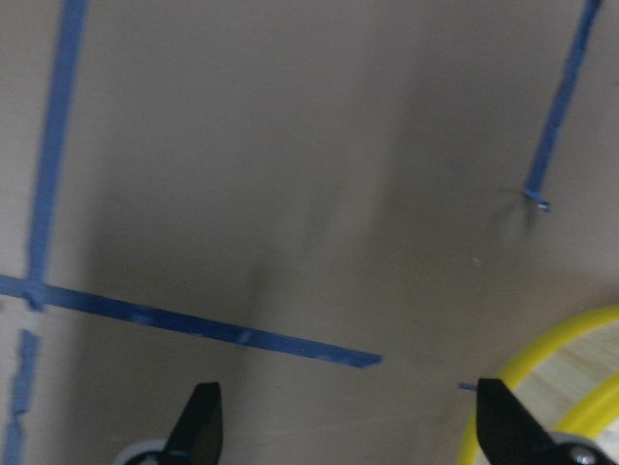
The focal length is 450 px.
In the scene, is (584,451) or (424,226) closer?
(584,451)

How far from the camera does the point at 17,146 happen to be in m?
0.211

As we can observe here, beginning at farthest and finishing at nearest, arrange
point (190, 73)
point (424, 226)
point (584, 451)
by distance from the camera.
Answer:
point (424, 226), point (190, 73), point (584, 451)

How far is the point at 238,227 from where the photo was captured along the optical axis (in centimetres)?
23.5

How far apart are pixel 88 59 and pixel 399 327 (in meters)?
0.210

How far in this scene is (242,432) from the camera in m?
0.257

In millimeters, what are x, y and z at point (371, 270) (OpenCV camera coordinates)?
(34, 21, 250)

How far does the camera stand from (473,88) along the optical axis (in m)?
0.240

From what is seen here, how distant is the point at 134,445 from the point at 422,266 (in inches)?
7.38

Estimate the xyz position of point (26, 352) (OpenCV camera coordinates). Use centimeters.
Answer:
(-14.4, 6.1, 23.0)

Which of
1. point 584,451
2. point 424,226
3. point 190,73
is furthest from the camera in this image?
point 424,226

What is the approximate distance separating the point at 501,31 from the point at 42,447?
32.8cm

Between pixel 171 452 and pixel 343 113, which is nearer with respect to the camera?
pixel 171 452

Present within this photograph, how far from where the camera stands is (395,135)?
0.783 ft

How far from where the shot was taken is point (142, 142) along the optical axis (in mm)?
220

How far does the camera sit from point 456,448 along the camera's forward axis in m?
0.280

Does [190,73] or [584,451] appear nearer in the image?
[584,451]

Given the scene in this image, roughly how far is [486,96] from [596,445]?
183mm

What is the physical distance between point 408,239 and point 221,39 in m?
0.141

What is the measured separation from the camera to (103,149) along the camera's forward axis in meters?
0.217

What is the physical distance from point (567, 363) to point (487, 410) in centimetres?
14.0

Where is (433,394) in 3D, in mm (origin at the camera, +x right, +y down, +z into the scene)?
(74, 97, 270)

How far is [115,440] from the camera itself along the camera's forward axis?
246 millimetres
